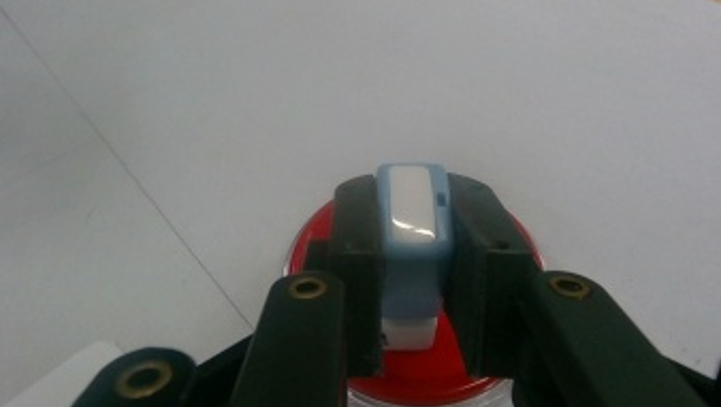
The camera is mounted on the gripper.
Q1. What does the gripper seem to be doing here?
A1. It seems to be picking up or placing a small block on a round red object.

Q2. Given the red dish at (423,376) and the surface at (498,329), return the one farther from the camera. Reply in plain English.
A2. Between the surface at (498,329) and the red dish at (423,376), the one that lies farther from the camera is the red dish at (423,376).

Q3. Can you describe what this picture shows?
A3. A dark gripper holds a small blue and white block over a round red object with a clear rim, on a pale surface.

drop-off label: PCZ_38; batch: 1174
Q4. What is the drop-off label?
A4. PCZ_38

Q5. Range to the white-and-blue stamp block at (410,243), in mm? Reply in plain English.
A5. The white-and-blue stamp block at (410,243) lies at roughly 86mm from the camera.

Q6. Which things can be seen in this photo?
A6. A dark gripper, a blue and white block, a round red object with a clear rim, and a pale surface with a thin line across it.

